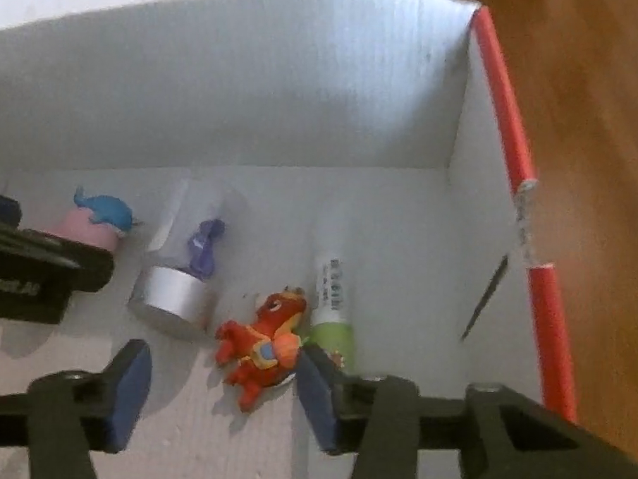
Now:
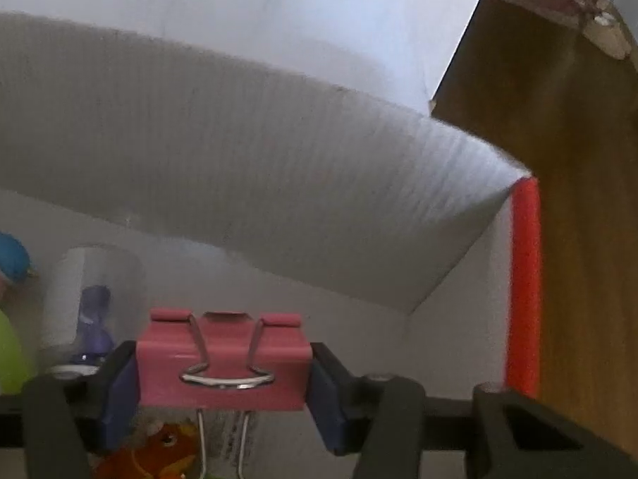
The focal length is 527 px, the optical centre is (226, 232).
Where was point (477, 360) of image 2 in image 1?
[488, 151]
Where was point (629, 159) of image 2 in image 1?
out of view
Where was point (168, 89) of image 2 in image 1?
[197, 35]
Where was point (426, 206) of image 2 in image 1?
[418, 62]
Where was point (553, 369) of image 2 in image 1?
[636, 249]
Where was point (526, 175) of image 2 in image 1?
[478, 6]
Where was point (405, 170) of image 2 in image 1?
[390, 38]
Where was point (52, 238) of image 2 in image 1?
[139, 194]
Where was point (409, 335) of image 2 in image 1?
[451, 183]
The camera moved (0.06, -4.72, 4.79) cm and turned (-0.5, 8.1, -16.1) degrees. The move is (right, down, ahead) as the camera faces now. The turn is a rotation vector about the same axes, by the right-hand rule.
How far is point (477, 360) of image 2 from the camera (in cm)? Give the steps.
Match in image 1: (488, 151)
Lens distortion: too large to triangulate
Estimated depth ≈ 14.7 cm
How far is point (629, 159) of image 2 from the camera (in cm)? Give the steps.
Match in image 1: out of view, so can't triangulate
Estimated depth ≈ 150.3 cm
